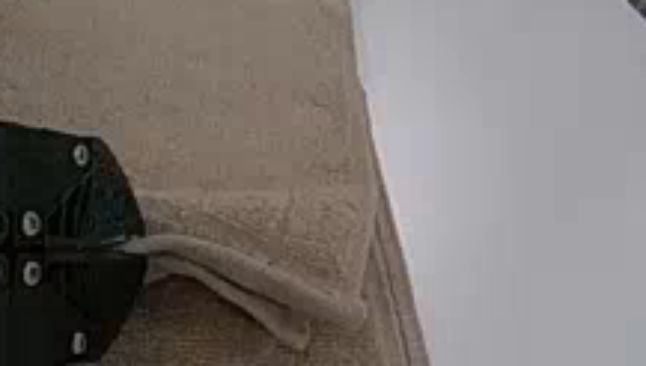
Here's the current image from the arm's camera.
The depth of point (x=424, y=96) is 36.1 cm.
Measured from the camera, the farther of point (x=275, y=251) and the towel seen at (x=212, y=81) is the towel seen at (x=212, y=81).
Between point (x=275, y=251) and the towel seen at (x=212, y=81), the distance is 9.6 cm.
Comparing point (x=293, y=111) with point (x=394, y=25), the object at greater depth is point (x=394, y=25).
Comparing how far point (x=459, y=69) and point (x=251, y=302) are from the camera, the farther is point (x=459, y=69).
